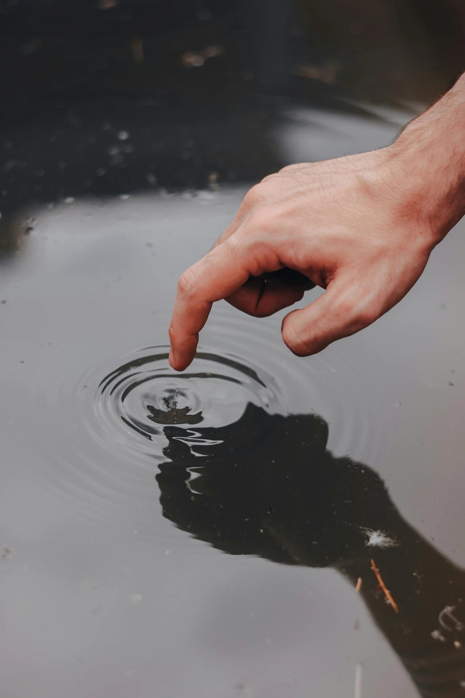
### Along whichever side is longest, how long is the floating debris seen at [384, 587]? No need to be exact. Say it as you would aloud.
Four centimetres.

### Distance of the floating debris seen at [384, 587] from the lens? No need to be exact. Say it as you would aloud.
Fifty centimetres.

